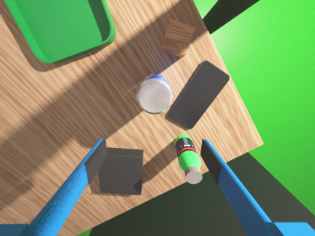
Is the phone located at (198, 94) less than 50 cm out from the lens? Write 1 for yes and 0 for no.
1
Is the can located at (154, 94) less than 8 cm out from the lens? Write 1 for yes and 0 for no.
0
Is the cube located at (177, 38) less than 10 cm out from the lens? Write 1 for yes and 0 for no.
0
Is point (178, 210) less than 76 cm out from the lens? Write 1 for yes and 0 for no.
1
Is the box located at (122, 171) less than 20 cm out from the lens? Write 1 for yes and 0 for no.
0
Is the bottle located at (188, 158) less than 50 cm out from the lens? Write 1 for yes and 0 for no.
1
